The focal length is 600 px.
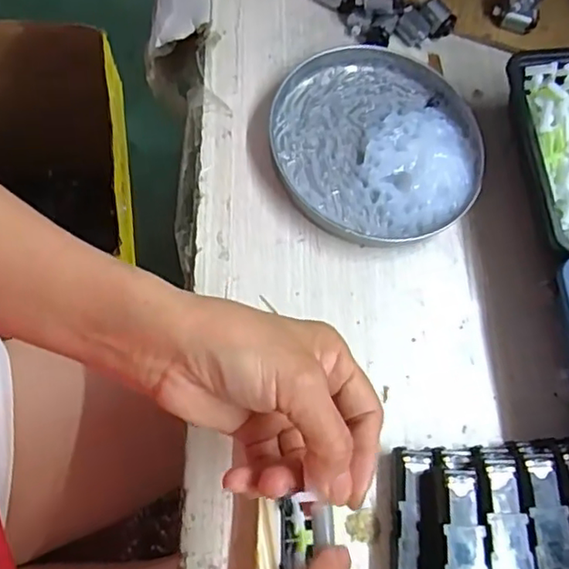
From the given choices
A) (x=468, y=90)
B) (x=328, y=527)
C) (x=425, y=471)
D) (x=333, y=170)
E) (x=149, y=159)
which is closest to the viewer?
(x=328, y=527)

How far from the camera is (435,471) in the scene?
33.1cm

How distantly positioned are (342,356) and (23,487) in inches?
11.82

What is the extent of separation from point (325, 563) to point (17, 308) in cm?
16.7

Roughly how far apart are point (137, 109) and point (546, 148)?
0.900m

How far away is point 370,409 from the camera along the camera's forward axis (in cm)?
26.3

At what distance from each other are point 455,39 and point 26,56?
54.6 cm

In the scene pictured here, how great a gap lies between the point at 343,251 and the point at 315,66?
0.136 m

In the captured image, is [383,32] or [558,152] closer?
[558,152]

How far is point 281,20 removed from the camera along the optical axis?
1.448 ft

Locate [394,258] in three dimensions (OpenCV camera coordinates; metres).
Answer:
(0.072, -0.017, 0.394)

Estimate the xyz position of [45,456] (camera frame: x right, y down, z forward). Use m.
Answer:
(-0.177, 0.128, 0.448)

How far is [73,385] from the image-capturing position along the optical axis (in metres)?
0.466

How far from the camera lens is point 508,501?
0.317m

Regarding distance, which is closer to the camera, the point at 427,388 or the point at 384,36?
the point at 427,388

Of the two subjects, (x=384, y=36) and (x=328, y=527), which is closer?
(x=328, y=527)

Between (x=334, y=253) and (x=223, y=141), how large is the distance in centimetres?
10.5

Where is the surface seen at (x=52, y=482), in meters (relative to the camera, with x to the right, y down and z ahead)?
(-0.172, 0.147, 0.448)

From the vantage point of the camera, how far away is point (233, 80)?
0.417 meters

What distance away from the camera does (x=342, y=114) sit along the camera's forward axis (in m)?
0.425

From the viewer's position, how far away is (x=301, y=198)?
389 millimetres

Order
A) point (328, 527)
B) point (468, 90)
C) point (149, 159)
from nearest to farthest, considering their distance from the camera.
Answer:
point (328, 527) → point (468, 90) → point (149, 159)

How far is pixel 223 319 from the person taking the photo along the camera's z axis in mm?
239
